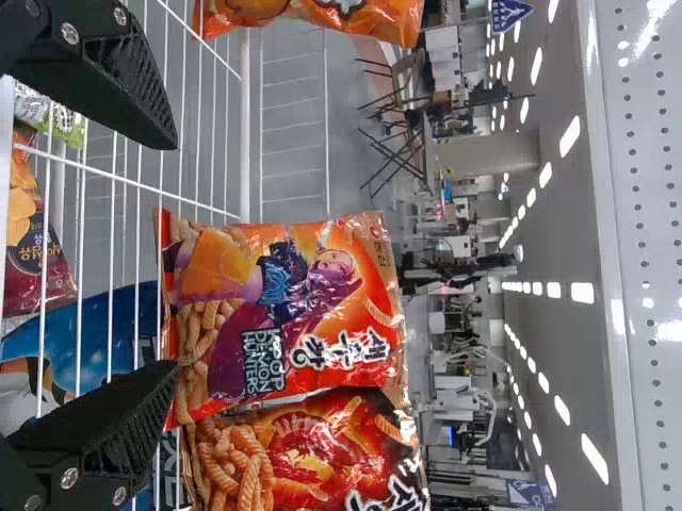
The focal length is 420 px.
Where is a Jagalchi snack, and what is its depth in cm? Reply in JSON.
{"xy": [282, 311], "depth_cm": 34.1}
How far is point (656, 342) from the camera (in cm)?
34.2
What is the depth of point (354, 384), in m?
0.357
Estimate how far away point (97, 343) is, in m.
0.383
